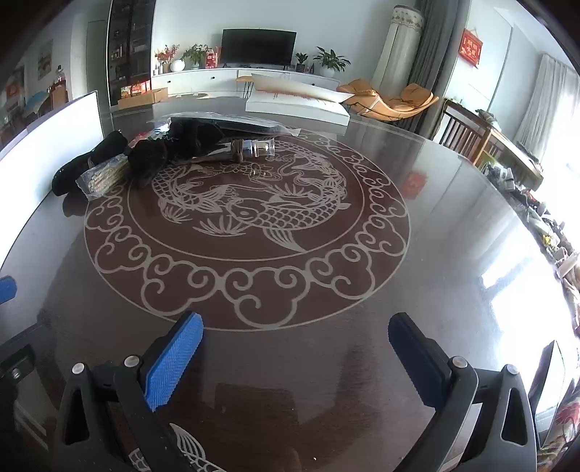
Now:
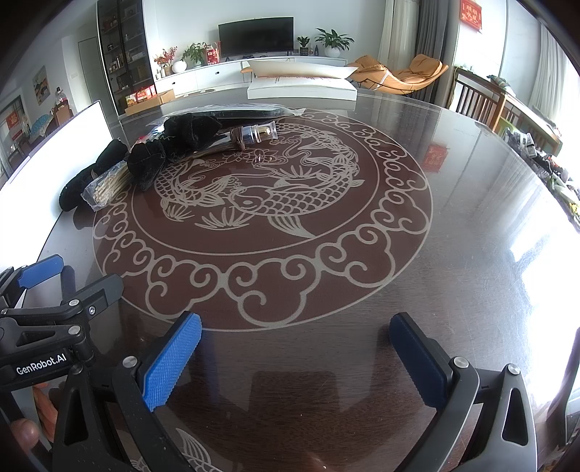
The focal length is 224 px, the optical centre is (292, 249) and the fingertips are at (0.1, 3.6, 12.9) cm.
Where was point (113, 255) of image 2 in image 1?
[106, 248]
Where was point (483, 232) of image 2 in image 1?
[455, 258]
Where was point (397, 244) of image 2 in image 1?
[377, 263]
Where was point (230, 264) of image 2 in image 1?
[227, 269]
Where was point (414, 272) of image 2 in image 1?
[391, 288]
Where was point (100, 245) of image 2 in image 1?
[93, 235]
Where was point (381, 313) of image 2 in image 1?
[362, 322]
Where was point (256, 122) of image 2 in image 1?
[255, 136]
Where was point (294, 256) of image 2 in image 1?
[286, 267]
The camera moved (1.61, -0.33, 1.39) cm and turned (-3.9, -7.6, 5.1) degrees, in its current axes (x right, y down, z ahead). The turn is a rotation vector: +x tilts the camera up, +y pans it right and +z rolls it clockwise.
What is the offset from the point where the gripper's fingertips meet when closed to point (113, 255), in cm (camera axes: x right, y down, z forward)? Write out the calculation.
Same point in image 1: (106, 248)
Lens distortion: large, but it has little effect on this depth
With the camera's turn undone = (106, 248) rotated by (3.9, 7.6, -5.1) degrees = (151, 247)
Parallax in x = 151 - 113 = 38 px
Pixels from centre = 151 - 292 = -141 px
Depth = (focal length * move right - pixels from centre * move ahead) / parallax = (224 * 1.61 - (-141) * 1.39) / 38 = (360.64 - (-195.99)) / 38 = 556.63 / 38 = 14.6 cm
Right of the camera ~ -15.3 cm
Down from the camera ~ 0.6 cm
Offset = (right, down, depth) - fingertips = (-15.3, 0.6, 14.6) - (0.1, 3.6, 12.9) = (-15.4, -3.0, 1.7) cm
Between the fingers? no
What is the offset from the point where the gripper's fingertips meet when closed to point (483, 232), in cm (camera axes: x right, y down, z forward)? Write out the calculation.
Same point in image 1: (455, 258)
Lens distortion: too large to triangulate
Depth ~ 15.4 cm
Right of the camera ~ 18.1 cm
Down from the camera ~ -1.6 cm
Offset = (right, down, depth) - fingertips = (18.1, -1.6, 15.4) - (0.1, 3.6, 12.9) = (18.0, -5.2, 2.5) cm
Between the fingers? no
